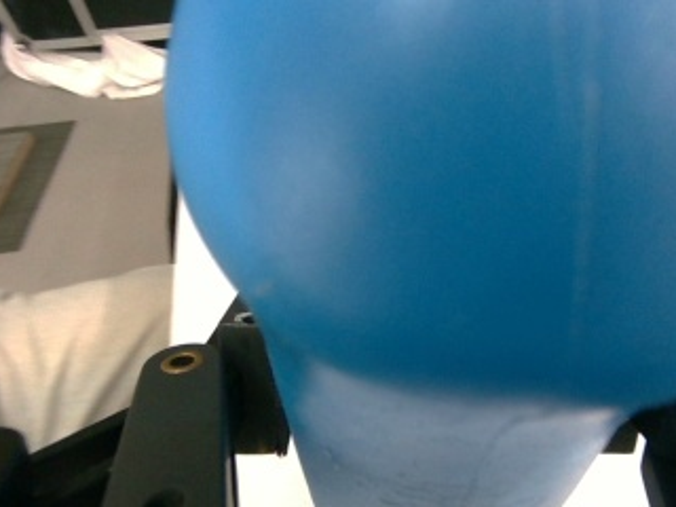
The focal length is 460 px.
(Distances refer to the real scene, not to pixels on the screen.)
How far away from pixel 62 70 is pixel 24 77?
0.195 metres

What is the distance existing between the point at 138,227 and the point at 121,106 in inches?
26.34

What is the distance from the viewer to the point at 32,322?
1.382ft

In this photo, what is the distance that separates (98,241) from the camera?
1.268 meters

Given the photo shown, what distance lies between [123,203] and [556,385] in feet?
4.809

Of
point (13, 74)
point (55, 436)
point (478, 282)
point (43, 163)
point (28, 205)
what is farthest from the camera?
point (13, 74)

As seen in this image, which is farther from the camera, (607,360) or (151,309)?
(151,309)

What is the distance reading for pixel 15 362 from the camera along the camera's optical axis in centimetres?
40.1

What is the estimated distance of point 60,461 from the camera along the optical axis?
0.069m

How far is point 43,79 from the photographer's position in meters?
1.846

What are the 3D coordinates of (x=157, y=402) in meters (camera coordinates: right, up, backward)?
(-0.025, -0.021, -0.067)

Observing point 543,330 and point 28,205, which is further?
point 28,205

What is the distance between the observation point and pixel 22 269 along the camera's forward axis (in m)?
1.226

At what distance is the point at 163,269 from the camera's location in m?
0.486

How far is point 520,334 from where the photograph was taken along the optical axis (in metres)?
0.047

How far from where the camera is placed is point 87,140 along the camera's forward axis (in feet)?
5.211

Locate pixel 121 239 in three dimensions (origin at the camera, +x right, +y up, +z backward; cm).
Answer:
(-57.2, 3.7, -126.8)

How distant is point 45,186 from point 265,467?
1515 millimetres

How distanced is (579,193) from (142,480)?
5.7 cm

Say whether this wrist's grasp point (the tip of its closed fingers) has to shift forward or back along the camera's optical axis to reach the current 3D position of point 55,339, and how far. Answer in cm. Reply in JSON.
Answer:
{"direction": "forward", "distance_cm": 30.5}

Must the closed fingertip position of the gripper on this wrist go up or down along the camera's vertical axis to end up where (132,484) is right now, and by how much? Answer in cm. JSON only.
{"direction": "down", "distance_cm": 2.0}

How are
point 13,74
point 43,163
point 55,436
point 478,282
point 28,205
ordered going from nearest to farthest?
point 478,282, point 55,436, point 28,205, point 43,163, point 13,74

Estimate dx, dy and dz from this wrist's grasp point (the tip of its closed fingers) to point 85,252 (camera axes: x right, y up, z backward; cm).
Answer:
(-67.2, 0.9, -113.7)

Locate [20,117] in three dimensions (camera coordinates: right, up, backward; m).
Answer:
(-1.125, 0.486, -1.717)

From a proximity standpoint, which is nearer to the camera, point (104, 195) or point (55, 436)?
point (55, 436)

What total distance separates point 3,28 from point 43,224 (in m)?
1.150

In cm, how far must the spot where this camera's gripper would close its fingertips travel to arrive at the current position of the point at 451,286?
6.6
